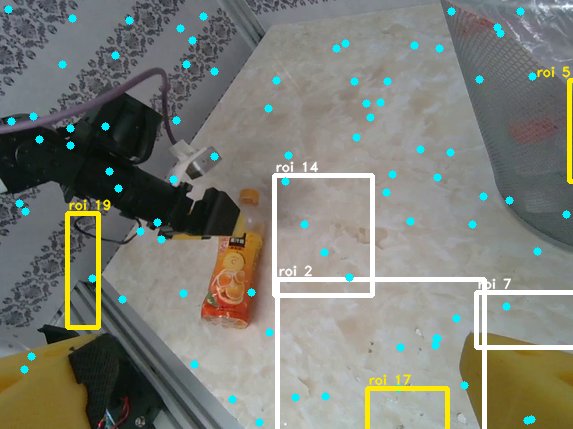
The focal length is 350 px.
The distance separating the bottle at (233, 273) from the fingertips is 38 centimeters.
